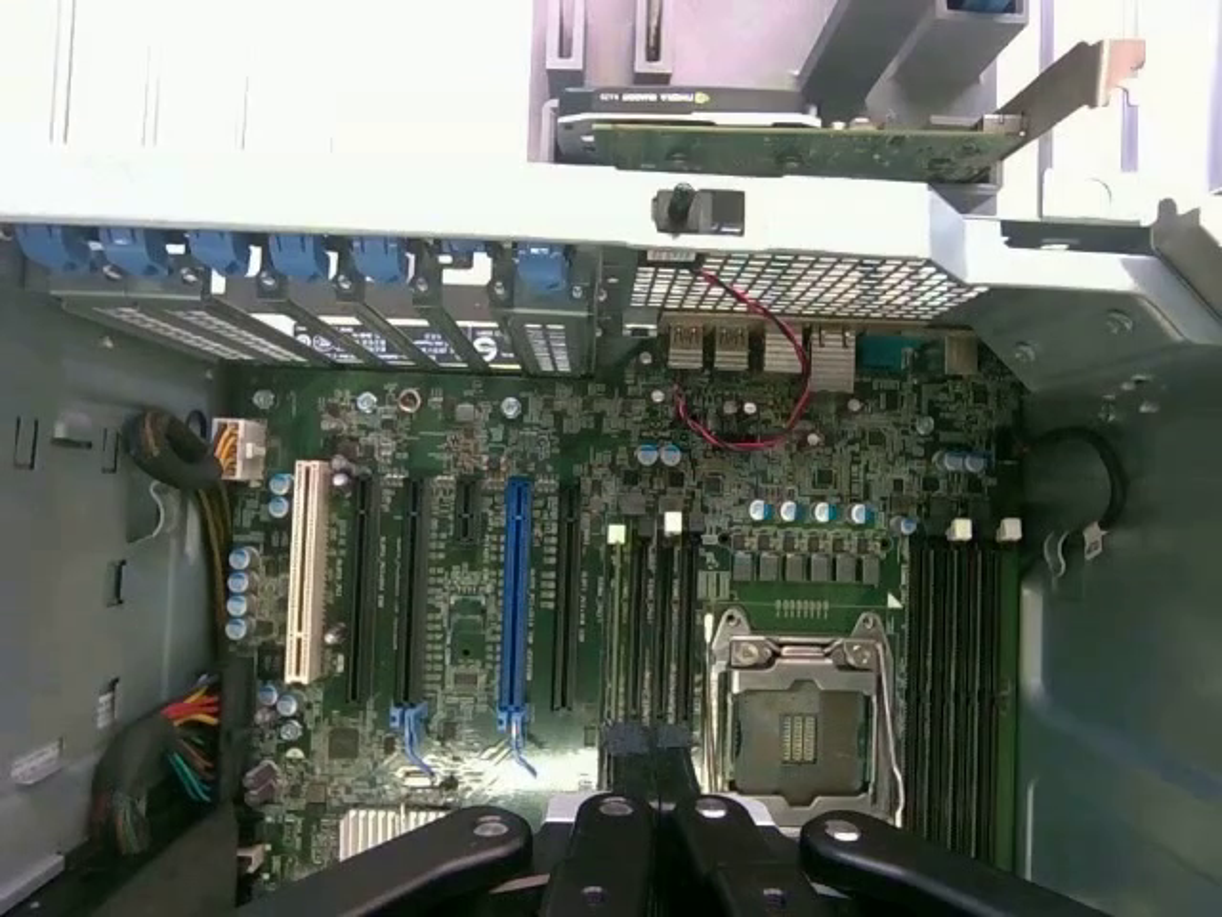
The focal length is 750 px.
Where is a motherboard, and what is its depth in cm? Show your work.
Location: (503, 572)
Endpoints: (229, 630), (1014, 588)
Size in the image = √((1014 − 229)² + (630 − 588)²) = 786 px
True size ≈ 32.0 cm
Depth = focal length × true size / size in the image = 750 × 32.0 / 786 = 30.5 cm
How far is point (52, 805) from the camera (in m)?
0.218
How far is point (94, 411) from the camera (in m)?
0.230
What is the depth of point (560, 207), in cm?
16.0
